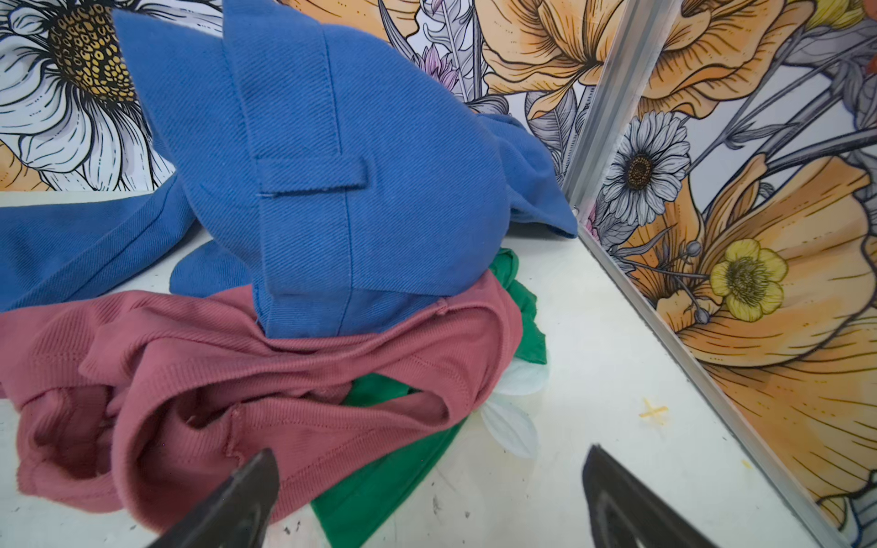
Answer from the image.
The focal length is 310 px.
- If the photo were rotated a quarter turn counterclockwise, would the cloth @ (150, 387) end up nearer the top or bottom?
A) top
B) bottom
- B
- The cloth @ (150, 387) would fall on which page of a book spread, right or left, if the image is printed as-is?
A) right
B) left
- B
